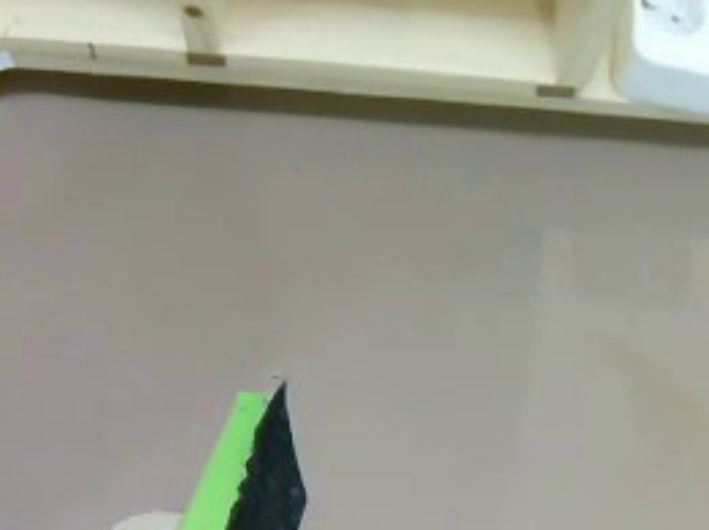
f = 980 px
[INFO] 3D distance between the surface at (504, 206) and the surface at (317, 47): 14 cm
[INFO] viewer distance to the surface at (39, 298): 53 cm
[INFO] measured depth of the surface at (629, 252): 55 cm
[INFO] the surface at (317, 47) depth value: 51 cm
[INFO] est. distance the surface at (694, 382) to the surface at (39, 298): 37 cm
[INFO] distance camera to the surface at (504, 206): 56 cm
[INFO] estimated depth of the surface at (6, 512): 49 cm
